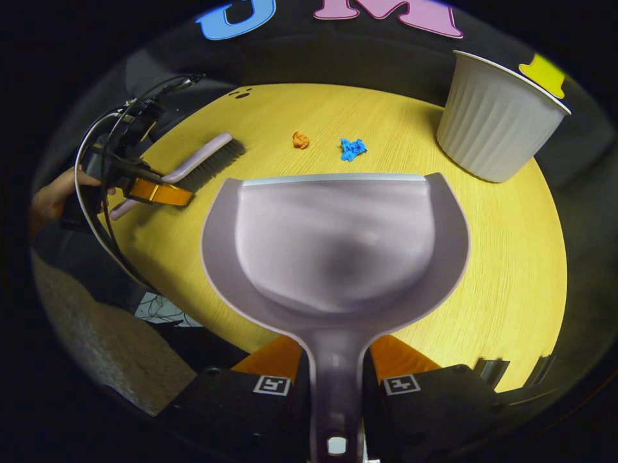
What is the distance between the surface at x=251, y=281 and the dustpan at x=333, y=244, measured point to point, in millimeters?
about 80 millimeters
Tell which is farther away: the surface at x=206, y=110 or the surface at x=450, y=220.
the surface at x=206, y=110
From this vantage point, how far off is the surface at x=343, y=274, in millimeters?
about 165 millimeters
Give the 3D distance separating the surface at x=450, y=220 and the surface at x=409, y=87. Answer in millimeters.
about 556 millimeters
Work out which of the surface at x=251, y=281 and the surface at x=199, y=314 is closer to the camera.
the surface at x=251, y=281
